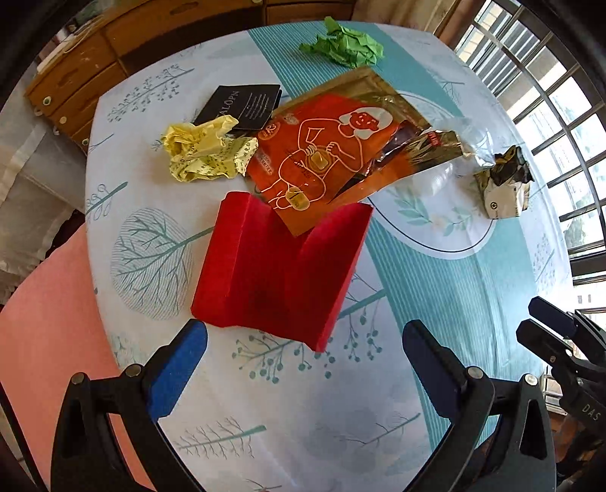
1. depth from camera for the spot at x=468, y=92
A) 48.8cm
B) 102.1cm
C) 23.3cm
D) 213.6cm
C)
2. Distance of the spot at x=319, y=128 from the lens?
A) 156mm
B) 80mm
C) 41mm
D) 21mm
A)
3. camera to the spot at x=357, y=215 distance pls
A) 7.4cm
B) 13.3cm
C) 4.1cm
B)
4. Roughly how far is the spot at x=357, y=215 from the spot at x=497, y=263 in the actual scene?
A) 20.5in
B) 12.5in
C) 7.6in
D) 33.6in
C)
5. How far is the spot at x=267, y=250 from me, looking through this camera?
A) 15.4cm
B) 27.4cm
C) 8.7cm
A)
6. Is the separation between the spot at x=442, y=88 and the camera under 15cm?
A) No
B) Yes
A)
